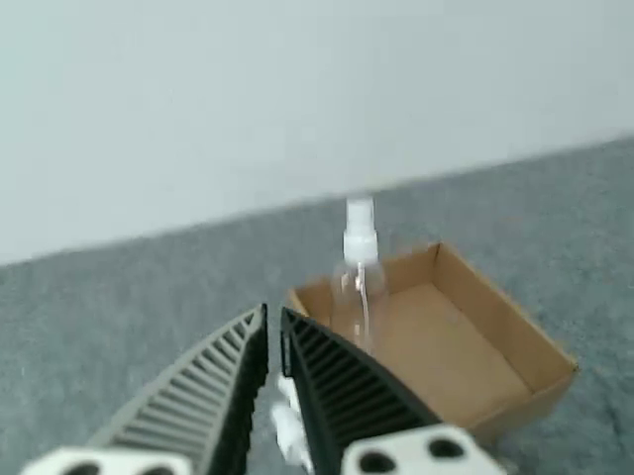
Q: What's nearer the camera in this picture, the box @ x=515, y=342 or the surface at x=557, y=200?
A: Looks like the box @ x=515, y=342.
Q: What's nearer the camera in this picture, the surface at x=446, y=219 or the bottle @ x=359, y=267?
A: Looks like the bottle @ x=359, y=267.
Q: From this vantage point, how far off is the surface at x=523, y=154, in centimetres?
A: 72.0 centimetres, roughly.
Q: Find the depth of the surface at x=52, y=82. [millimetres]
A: 464 millimetres.
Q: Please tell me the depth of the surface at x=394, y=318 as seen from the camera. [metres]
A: Around 0.464 metres.
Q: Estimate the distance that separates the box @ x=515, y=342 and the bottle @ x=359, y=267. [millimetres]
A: Close to 173 millimetres.
